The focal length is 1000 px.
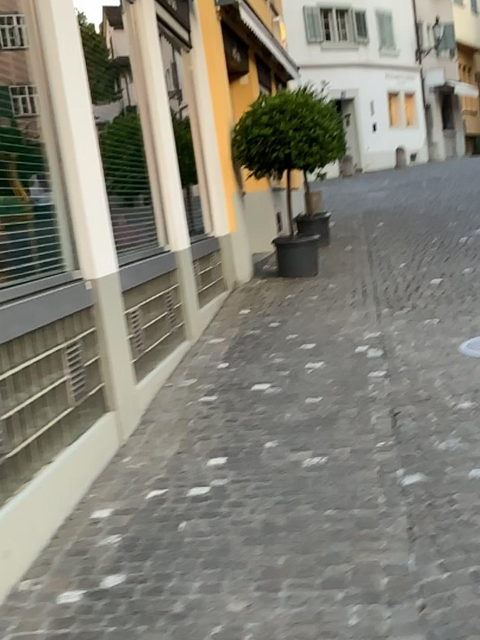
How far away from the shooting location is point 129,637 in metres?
3.13

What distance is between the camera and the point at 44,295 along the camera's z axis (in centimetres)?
453

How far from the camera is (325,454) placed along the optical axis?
4.80 m

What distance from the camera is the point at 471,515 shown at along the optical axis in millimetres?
3844

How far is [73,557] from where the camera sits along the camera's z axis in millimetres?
3865

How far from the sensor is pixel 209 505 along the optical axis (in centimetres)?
428

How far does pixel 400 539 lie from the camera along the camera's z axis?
3.72 meters

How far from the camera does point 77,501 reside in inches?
178
